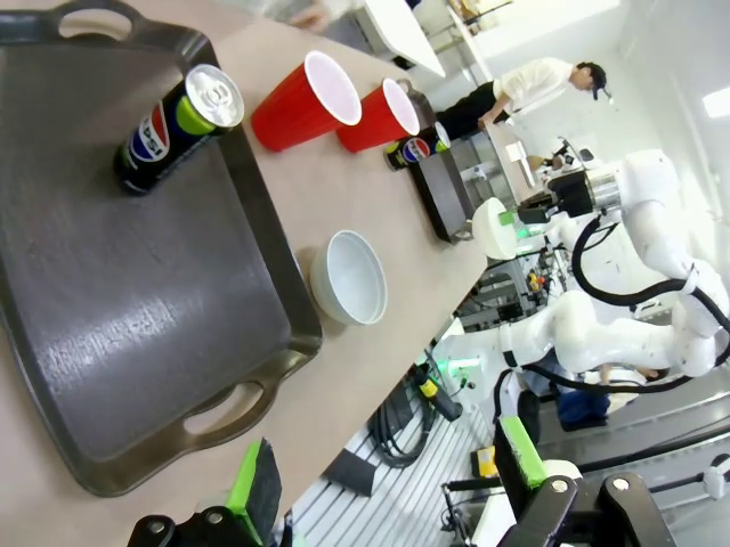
Input: The surface at x=502, y=313 and the surface at x=629, y=56: which one is nearer to the camera?
Output: the surface at x=502, y=313
Input: Figure out the depth difference between the surface at x=322, y=301 and the closer surface at x=46, y=439
Output: about 24.5 cm
Input: Find the depth of the surface at x=119, y=70.
Output: about 31.1 cm
